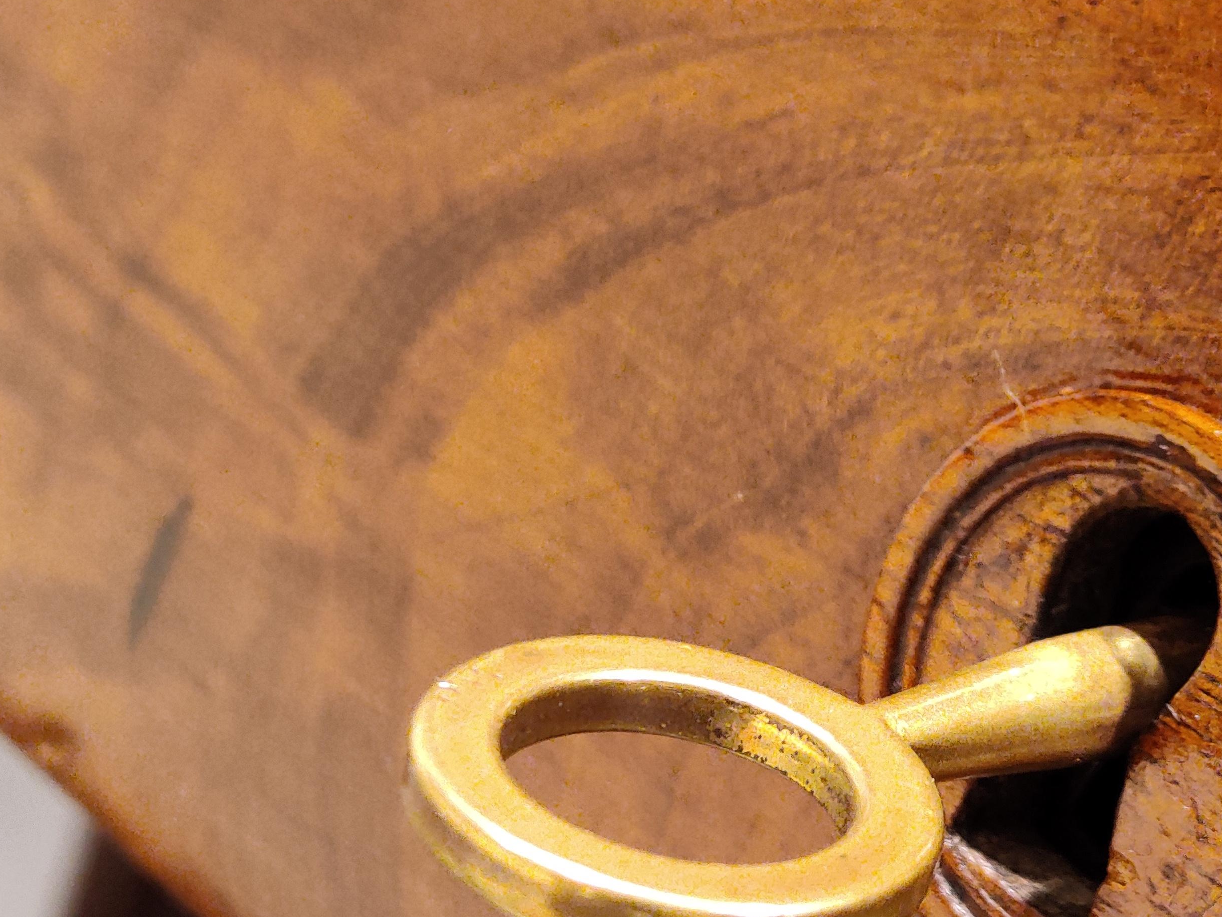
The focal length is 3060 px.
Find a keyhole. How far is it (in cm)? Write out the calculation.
Location: (1085, 797)
Endpoints: (1025, 901), (1154, 508)
Apparent size = √((1154 − 1025)² + (901 − 508)²) = 414 px
True size ≈ 2.1 cm
Distance from the camera = focal length × true size ÷ apparent size = 3060 × 2.1 ÷ 414 = 15.5 cm
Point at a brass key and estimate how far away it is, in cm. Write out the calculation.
Location: (780, 737)
Endpoints: (425, 827), (1172, 695)
Apparent size = √((1172 − 425)² + (827 − 695)²) = 759 px
True size ≈ 3.3 cm
Distance from the camera = focal length × true size ÷ apparent size = 3060 × 3.3 ÷ 759 = 13.3 cm
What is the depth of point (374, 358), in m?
0.187
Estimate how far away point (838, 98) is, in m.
0.160
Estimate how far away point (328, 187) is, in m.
0.188
